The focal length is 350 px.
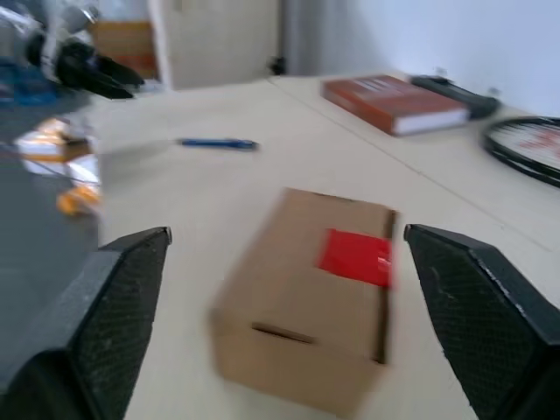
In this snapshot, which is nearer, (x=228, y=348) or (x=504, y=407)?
(x=504, y=407)

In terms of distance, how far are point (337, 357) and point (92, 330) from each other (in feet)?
0.39

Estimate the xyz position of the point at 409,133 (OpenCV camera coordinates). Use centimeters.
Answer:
(21.3, -11.5, 53.9)

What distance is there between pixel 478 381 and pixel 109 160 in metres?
0.46

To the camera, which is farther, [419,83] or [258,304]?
[419,83]

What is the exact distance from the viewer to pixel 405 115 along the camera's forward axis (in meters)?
0.54

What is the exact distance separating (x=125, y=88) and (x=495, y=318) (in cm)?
50.2

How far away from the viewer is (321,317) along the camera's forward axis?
0.542 ft

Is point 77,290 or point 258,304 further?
point 258,304

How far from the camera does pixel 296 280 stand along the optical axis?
7.43 inches

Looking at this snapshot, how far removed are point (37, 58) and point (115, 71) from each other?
0.283ft

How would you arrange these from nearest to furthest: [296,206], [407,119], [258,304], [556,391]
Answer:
[556,391]
[258,304]
[296,206]
[407,119]

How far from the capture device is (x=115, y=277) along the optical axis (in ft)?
0.22

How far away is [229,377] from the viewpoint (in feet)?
0.64

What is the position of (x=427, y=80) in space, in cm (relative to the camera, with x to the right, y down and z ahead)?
(32.1, -26.3, 71.8)

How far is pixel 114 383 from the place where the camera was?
64 millimetres

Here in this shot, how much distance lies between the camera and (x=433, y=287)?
87 millimetres

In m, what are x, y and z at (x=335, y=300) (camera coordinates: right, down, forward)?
(0.031, 0.047, 0.174)

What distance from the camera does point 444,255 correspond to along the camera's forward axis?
0.08 m

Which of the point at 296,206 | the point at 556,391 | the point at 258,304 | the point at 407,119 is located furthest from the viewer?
the point at 407,119

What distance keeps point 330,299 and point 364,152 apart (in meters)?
0.34

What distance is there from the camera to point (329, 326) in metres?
0.16

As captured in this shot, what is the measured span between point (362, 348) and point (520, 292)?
98mm
